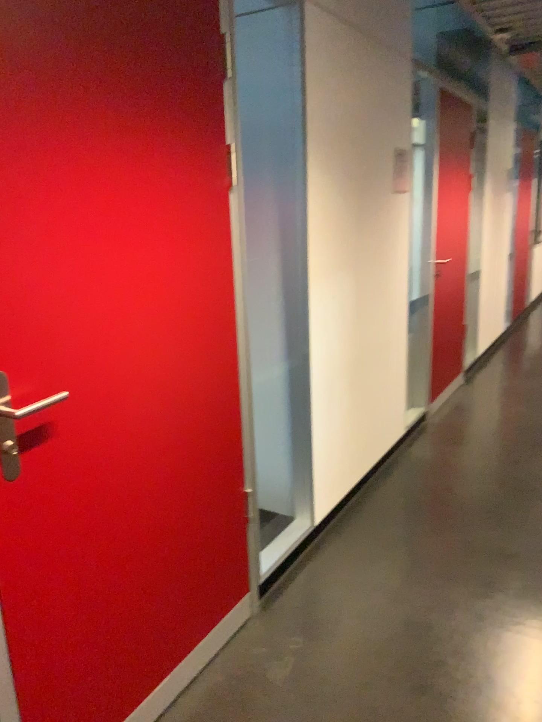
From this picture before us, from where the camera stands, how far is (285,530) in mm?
2648

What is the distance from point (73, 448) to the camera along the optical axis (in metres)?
1.39

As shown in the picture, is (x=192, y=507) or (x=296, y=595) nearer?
(x=192, y=507)

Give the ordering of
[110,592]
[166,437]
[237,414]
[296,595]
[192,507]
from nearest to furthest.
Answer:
[110,592] < [166,437] < [192,507] < [237,414] < [296,595]

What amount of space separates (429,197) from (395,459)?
1605 millimetres

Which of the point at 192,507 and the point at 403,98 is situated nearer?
the point at 192,507

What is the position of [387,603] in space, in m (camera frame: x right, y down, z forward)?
(0.43, 0.92, 2.22)

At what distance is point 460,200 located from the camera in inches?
171

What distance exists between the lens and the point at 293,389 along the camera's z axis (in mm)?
2521

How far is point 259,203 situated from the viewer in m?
2.45

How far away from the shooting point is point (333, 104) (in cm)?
242

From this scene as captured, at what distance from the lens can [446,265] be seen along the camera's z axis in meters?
4.18

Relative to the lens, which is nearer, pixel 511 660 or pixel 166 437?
pixel 166 437

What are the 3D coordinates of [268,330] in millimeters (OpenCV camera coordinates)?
(-7, -98, 2566)

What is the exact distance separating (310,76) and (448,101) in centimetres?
196

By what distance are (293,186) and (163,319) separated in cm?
94

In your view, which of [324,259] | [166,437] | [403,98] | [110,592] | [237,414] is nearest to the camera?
[110,592]

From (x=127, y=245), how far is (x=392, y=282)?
2.00 metres

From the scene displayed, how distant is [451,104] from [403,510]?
262 centimetres

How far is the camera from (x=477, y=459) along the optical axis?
11.3 ft

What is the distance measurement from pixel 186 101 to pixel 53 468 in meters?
1.01

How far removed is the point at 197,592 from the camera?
6.21 feet

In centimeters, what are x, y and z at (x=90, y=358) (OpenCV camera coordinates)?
(-42, 1, 141)
